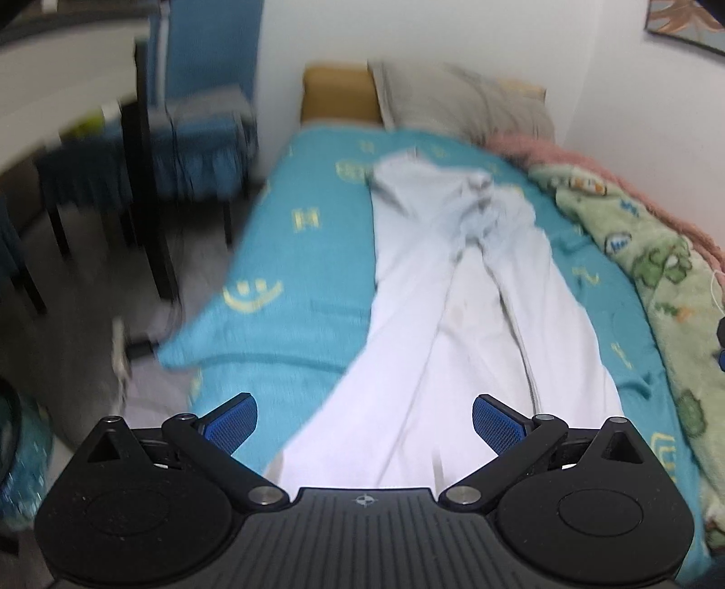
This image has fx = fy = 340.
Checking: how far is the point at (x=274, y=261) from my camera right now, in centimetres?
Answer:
approx. 40.2cm
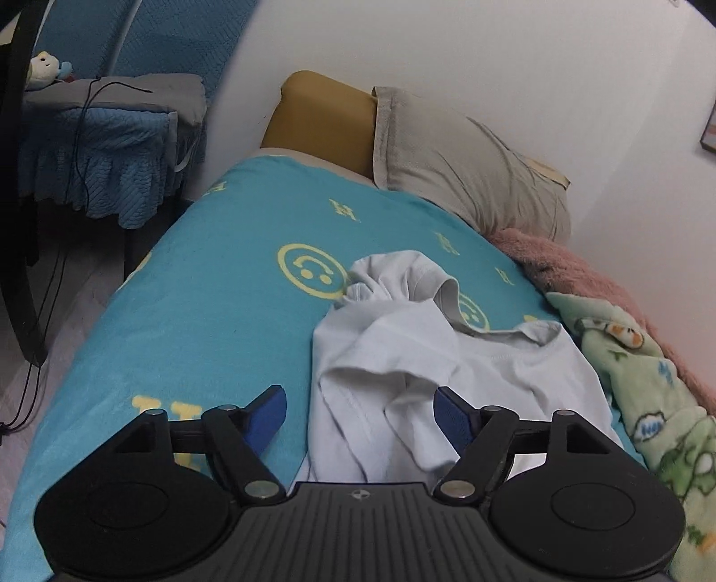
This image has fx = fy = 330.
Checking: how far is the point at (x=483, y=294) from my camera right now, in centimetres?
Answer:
approx. 49.8cm
